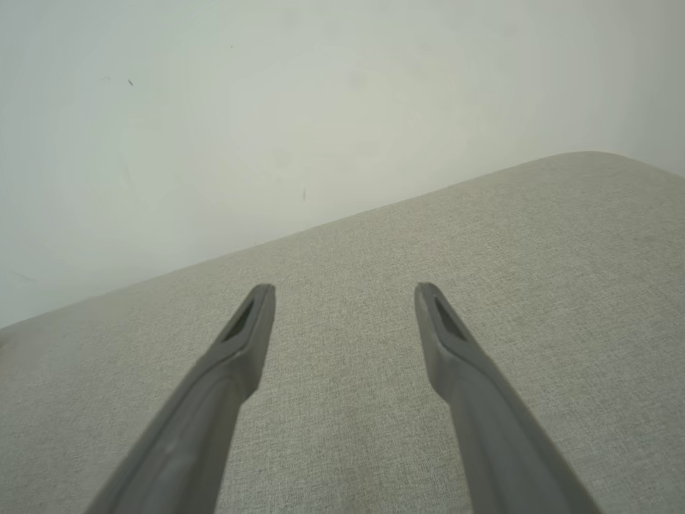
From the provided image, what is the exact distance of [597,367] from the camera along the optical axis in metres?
0.194

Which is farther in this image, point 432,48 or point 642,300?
point 432,48

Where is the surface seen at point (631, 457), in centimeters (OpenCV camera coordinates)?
(13.8, 9.6, 15.7)

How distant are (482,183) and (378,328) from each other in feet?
0.902

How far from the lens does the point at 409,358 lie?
9.10 inches

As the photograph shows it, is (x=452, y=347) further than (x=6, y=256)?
No

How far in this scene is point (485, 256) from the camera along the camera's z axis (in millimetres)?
295

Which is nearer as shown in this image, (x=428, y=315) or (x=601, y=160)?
(x=428, y=315)

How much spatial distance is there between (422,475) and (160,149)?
57.0 cm

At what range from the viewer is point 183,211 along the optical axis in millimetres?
603

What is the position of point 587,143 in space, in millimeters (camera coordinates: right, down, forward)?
(417, -194, 573)

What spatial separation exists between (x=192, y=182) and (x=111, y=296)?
0.215 meters

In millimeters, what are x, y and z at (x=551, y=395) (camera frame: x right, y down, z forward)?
(116, 77, 189)

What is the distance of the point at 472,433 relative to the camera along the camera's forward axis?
2.59 inches

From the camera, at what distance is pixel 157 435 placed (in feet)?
0.202

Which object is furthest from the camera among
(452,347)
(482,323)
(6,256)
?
(6,256)

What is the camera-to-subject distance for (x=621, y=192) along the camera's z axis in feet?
1.088

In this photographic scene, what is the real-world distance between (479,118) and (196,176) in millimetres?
465

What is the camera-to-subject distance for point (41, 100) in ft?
1.671

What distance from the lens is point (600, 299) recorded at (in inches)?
9.00

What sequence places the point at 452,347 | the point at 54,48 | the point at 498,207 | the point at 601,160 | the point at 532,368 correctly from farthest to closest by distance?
the point at 54,48 > the point at 601,160 > the point at 498,207 > the point at 532,368 > the point at 452,347

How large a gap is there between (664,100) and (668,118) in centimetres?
3.4

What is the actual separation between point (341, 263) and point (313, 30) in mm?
352
